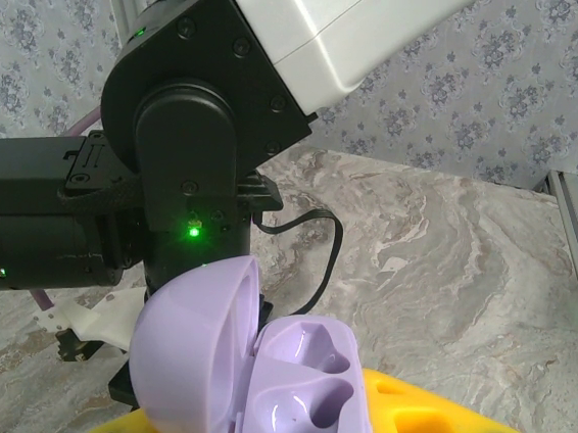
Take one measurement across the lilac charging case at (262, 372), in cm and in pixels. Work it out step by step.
Physical size ≈ 3.7 cm
Edge pixels: (131, 372), (362, 372)
Size in the image = 362 - 131 = 231 px
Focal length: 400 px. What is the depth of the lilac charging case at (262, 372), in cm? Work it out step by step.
Distance = focal length * physical size / size in the image = 400 * 3.7 / 231 = 6.4 cm
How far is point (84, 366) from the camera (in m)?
0.345
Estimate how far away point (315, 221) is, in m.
0.504
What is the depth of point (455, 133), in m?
0.636
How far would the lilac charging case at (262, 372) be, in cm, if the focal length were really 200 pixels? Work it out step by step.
Distance = focal length * physical size / size in the image = 200 * 3.7 / 231 = 3.2 cm
